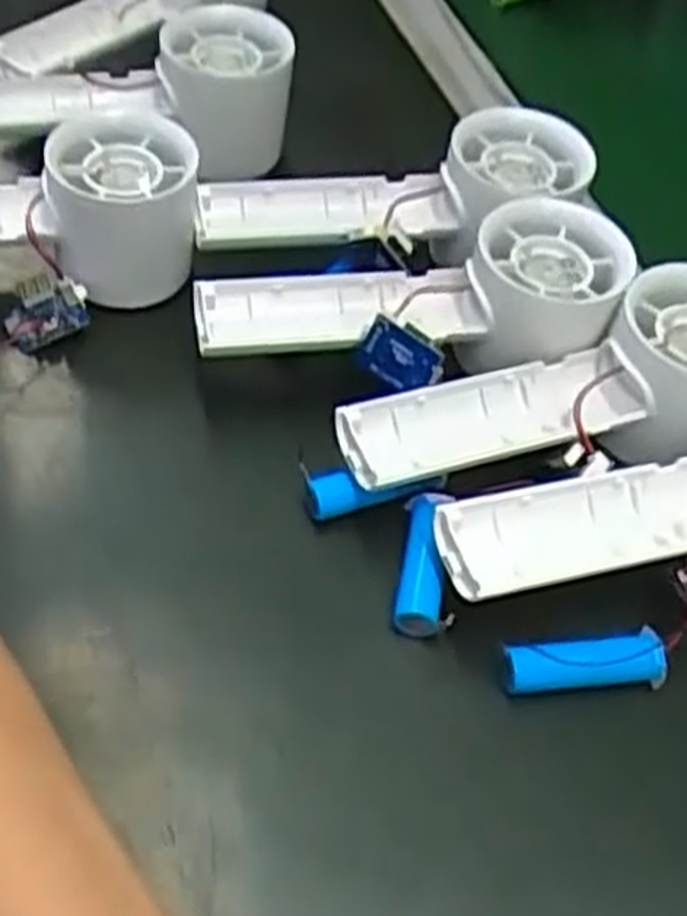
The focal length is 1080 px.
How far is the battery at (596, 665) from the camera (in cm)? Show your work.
Opposite edges: (504, 666), (668, 657)
Physical size ~ 5.1 cm
Size in pixels = sqrt((668 - 504)**2 + (666 - 657)**2) = 164 px
Distance from the camera = focal length * physical size / size in pixels = 1080 * 5.1 / 164 = 33.6 cm
